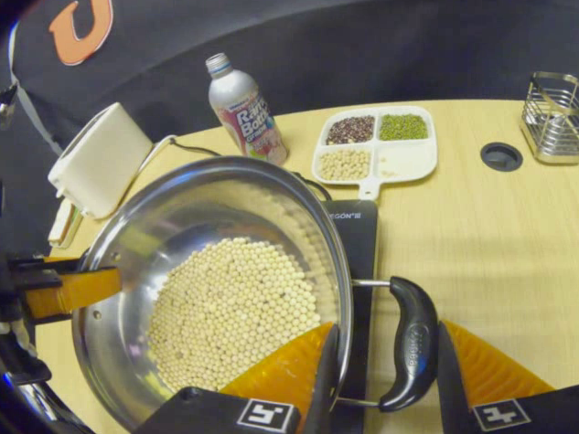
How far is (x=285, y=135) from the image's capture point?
456mm

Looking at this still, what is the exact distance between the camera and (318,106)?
59.1 centimetres

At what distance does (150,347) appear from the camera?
0.237 metres

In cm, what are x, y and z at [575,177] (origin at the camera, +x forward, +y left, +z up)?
(21.4, -31.7, 5.5)

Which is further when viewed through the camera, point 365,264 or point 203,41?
point 203,41

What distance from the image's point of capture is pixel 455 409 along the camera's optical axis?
62 millimetres

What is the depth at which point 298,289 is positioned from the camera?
8.43 inches

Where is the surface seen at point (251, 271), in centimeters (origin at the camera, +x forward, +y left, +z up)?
(24.3, 3.4, -5.1)

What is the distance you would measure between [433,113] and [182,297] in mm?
408

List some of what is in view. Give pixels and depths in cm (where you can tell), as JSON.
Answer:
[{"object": "pot", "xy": [187, 211], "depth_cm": 26.8}, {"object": "cooktop", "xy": [354, 230], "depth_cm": 24.2}, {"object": "wire holder", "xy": [555, 129]}]

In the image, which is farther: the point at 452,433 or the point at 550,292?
the point at 550,292

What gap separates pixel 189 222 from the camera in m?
0.274

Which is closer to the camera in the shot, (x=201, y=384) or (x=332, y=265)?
(x=332, y=265)

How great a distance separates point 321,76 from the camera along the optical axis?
522mm

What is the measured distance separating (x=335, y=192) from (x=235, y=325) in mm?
202

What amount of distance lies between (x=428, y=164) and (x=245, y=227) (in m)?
0.210

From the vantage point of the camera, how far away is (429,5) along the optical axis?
1.056ft

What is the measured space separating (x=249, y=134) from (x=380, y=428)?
0.379 m
